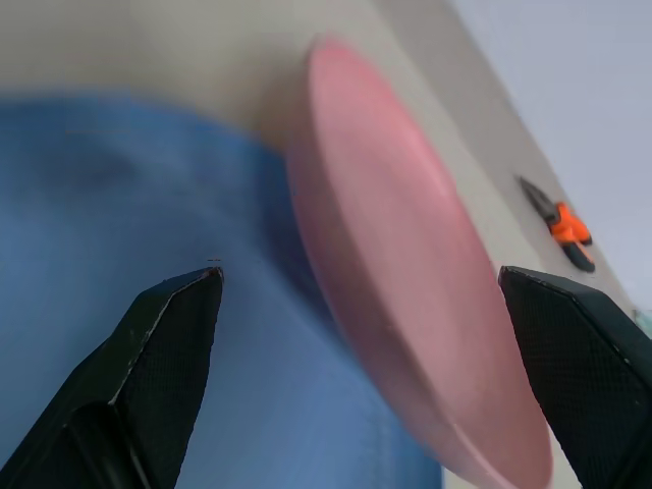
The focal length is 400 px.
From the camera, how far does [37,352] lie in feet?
0.305

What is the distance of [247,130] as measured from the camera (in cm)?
16.5

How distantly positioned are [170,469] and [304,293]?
0.091 meters

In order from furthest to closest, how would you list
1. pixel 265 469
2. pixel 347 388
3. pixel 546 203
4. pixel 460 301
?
pixel 546 203 > pixel 460 301 > pixel 347 388 > pixel 265 469

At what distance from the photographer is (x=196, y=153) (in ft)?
0.462

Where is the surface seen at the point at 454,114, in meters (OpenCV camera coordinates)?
(0.115, -0.117, 0.357)

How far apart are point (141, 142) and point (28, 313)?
0.060m

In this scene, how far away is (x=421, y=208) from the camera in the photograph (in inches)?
9.00

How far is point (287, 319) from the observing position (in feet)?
0.480

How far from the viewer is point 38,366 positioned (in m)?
0.092

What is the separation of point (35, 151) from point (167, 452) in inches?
3.41

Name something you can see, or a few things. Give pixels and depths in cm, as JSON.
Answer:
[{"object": "blue plate", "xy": [112, 194], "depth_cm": 11.7}]

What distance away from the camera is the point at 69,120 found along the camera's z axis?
0.371ft

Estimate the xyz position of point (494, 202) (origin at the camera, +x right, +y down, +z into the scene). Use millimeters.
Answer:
(150, -39, 357)

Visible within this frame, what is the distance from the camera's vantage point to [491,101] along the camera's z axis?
447mm

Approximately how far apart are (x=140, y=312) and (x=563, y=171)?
582mm

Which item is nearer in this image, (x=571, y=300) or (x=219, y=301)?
(x=571, y=300)

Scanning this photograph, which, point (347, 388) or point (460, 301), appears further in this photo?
point (460, 301)
